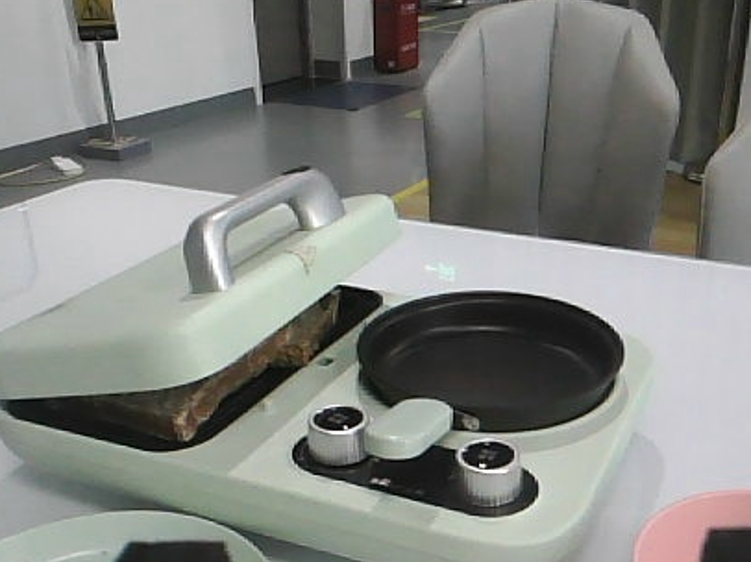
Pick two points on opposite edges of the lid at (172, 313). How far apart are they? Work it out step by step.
Physical span: about 25.7 cm
Edges: (31, 397), (374, 196)
Apparent span = sqrt((374 - 31)^2 + (397 - 196)^2) = 398 px
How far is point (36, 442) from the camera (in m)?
0.517
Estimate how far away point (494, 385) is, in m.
0.559
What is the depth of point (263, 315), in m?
0.495
